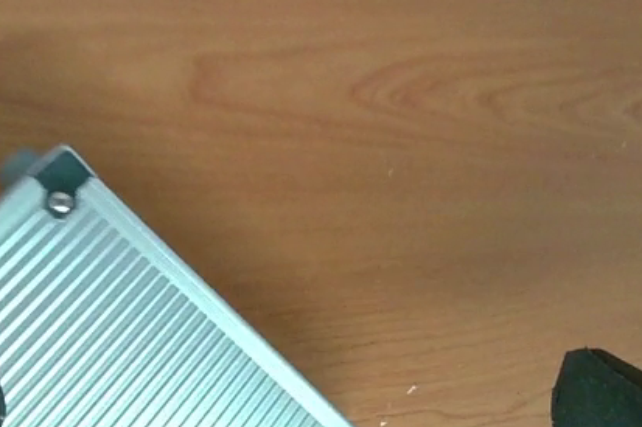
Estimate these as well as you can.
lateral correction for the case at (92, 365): left
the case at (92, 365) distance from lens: 194 mm
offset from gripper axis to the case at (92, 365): left: 59 mm; down: 68 mm
